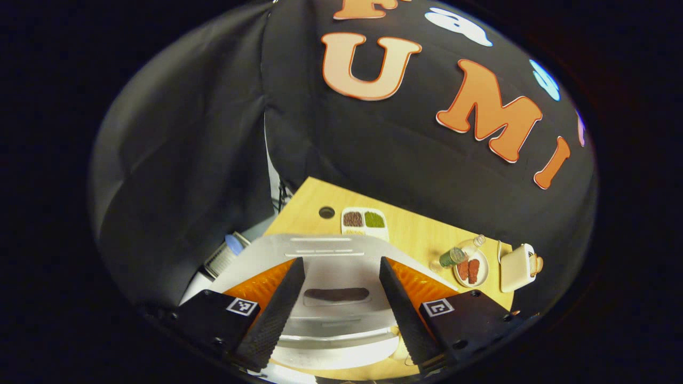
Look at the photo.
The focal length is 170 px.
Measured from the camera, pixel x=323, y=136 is 671 mm away.
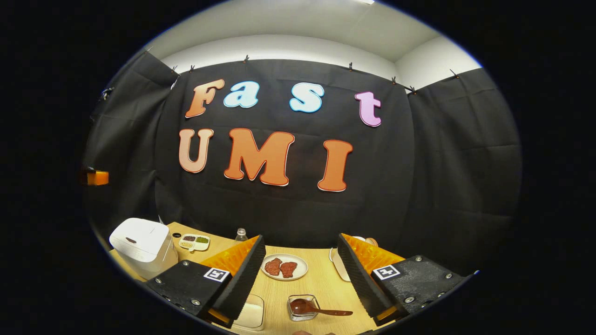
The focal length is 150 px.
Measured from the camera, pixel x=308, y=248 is 790 mm away.
